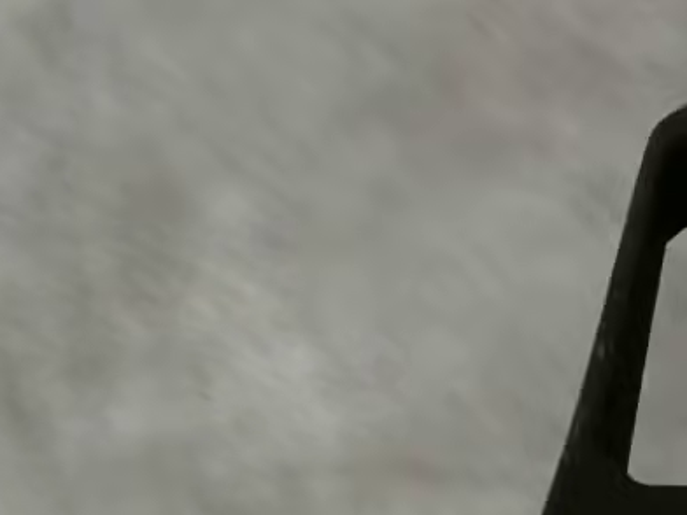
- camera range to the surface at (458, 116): 14.8 inches
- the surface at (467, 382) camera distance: 15.5 inches
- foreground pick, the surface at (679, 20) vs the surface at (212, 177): the surface at (679, 20)
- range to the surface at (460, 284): 15.3 inches
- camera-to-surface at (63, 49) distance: 18.0 inches
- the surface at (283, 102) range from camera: 16.2 inches
